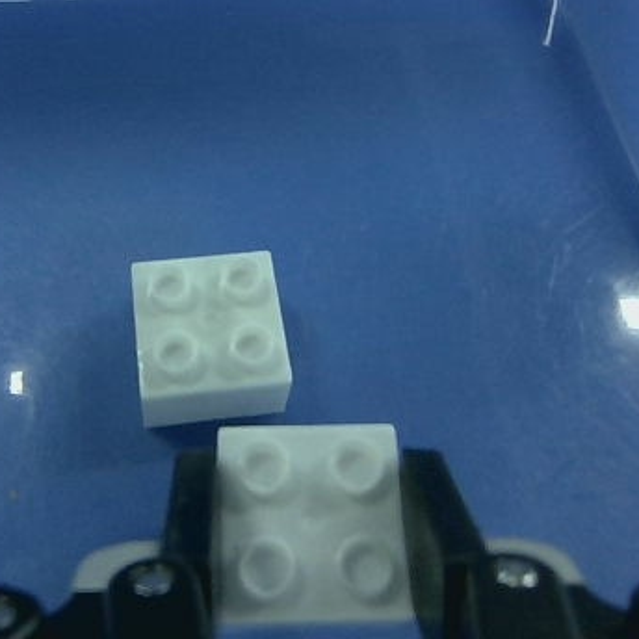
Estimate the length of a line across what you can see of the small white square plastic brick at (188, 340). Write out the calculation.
Real size: about 3.2 cm
Opposite edges: (135, 345), (283, 332)
Size in the image = sqrt((283 - 135)^2 + (345 - 332)^2) = 149 px
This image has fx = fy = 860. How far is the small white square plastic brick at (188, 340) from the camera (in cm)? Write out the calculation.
Depth = focal length * real size / size in the image = 860 * 3.2 / 149 = 18.5 cm
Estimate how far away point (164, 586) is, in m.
0.111
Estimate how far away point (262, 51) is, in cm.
25.8
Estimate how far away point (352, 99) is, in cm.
24.9
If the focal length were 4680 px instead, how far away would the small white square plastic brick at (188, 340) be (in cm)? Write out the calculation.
Depth = focal length * real size / size in the image = 4680 * 3.2 / 149 = 100.5 cm
